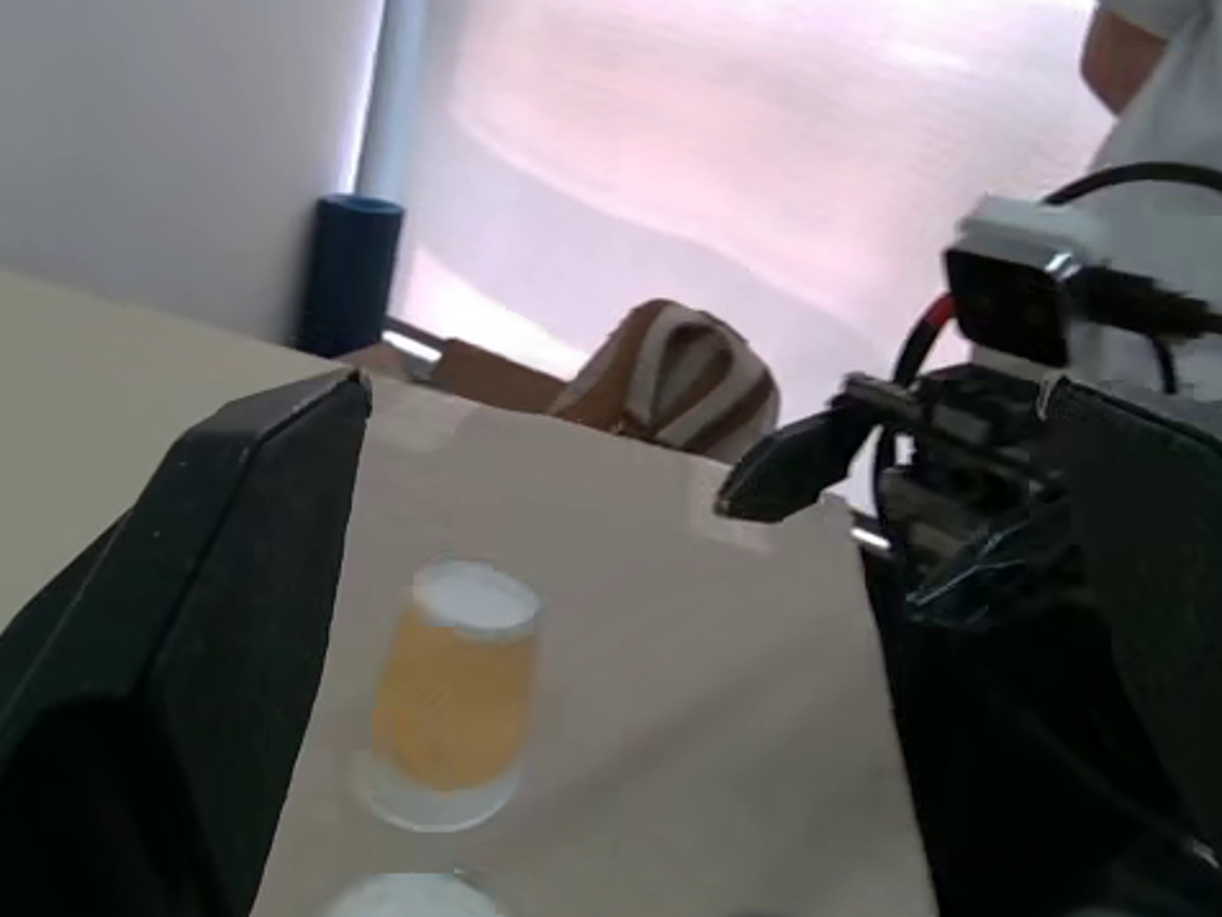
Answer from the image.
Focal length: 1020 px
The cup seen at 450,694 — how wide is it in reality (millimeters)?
Best guess: 59 mm.
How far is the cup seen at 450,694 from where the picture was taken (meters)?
About 0.376 m from the camera.
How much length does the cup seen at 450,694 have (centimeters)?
My estimate is 10.0 cm.
